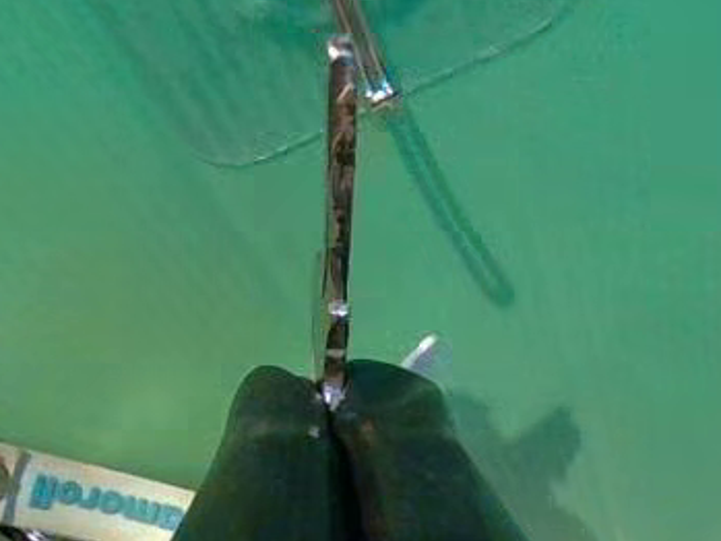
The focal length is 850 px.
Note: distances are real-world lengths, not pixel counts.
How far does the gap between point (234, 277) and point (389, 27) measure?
4.5cm

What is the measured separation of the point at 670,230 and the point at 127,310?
0.086 meters

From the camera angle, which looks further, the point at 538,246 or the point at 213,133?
the point at 538,246

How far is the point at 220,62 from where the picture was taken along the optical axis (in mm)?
100

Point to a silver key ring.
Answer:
(335, 230)

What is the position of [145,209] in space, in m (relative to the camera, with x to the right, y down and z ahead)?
(-0.030, -0.008, 0.114)

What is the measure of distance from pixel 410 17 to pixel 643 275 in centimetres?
6.8

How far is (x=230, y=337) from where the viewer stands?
138mm

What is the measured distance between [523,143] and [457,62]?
18 mm

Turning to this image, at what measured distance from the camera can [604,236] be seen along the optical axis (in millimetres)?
137

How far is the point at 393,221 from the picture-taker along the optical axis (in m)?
0.125

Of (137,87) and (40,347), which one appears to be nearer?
(137,87)

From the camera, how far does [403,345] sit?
14.9 centimetres

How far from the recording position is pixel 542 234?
134mm

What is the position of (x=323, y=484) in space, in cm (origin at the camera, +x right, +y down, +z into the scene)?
(-0.3, 1.9, 7.2)

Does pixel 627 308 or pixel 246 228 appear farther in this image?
pixel 627 308

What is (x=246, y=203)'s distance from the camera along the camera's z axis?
0.117 meters

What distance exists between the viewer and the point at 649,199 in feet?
0.434
